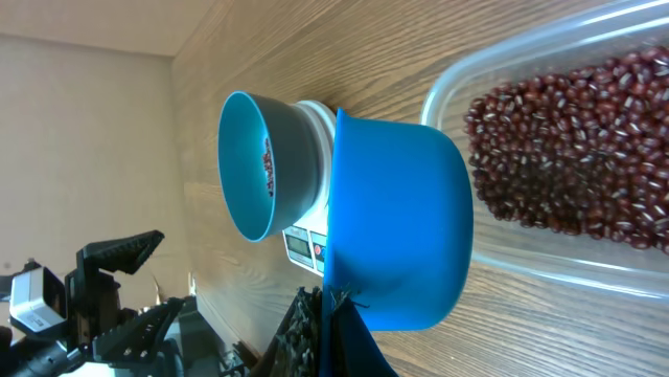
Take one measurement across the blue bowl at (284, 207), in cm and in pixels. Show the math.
True span: about 13.7 cm
Edge pixels: (268, 98), (268, 235)
Apparent span = 235 - 98 = 137 px
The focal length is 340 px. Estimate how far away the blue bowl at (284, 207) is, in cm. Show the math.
Distance from the camera = focal length * true span / apparent span = 340 * 13.7 / 137 = 34.0 cm
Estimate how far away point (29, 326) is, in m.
0.303
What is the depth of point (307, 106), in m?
0.392
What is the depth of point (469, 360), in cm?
28.8
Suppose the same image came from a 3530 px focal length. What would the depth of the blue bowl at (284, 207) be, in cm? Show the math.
Distance from the camera = focal length * true span / apparent span = 3530 * 13.7 / 137 = 353.0 cm
